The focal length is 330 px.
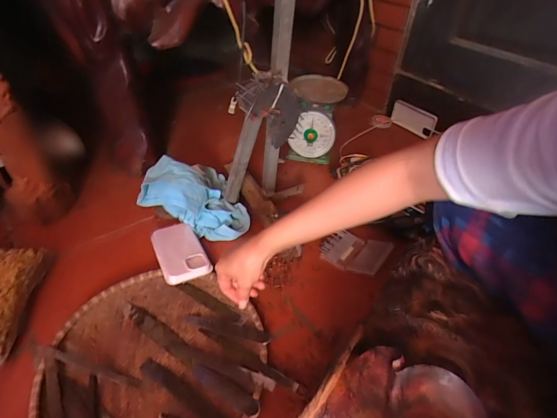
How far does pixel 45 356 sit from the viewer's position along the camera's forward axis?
0.512 metres

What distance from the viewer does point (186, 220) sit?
2.401ft

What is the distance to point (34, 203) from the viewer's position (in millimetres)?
722

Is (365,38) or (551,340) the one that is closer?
(551,340)

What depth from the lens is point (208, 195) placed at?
0.734m

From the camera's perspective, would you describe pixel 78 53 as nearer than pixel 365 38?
Yes

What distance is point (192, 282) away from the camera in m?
0.651

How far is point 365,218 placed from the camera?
0.428 meters

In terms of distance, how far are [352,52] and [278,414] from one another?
97.4 centimetres

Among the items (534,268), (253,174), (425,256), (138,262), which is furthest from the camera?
(253,174)

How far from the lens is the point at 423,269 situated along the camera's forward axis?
1.554 feet

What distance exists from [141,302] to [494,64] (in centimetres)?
106.3

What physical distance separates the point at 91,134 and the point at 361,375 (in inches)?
33.87

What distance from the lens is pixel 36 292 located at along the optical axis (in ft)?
2.177

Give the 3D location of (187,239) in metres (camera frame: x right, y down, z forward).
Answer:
(-0.202, 0.067, 0.736)

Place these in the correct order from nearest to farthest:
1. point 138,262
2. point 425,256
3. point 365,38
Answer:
point 425,256
point 138,262
point 365,38

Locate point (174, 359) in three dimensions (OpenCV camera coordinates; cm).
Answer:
(-17.0, 24.5, 54.4)

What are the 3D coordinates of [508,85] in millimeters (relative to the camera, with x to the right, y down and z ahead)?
(658, -353, 950)

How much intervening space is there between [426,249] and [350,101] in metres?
0.758

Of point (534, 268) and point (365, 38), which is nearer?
point (534, 268)

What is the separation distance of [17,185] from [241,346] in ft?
1.919

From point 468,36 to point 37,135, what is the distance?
112.8cm

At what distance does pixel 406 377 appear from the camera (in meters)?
0.330
